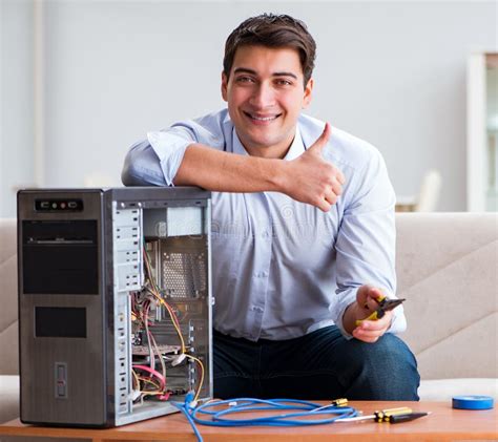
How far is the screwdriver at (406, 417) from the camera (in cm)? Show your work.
Opposite edges: (388, 419), (428, 414)
True span across the view ≈ 7.0 cm
Span in the image = √((428 − 388)² + (419 − 414)²) = 40 px
Focal length ≈ 1610 px
Depth = focal length × true span / span in the image = 1610 × 7.0 / 40 = 281.8 cm
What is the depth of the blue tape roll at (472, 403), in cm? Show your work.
Opposite edges: (451, 402), (494, 402)
True span across the view ≈ 7.7 cm
Span in the image = 494 − 451 = 43 px
Depth = focal length × true span / span in the image = 1610 × 7.7 / 43 = 288.3 cm
